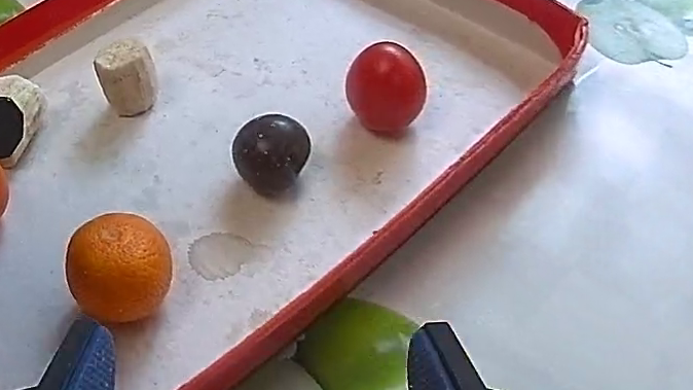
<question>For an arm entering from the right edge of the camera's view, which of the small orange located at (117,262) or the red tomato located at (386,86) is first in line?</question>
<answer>The red tomato</answer>
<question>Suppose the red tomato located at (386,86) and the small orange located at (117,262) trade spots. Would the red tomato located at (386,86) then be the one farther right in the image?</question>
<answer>No</answer>
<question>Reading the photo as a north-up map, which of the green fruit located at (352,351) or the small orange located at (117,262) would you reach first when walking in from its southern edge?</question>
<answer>The green fruit</answer>
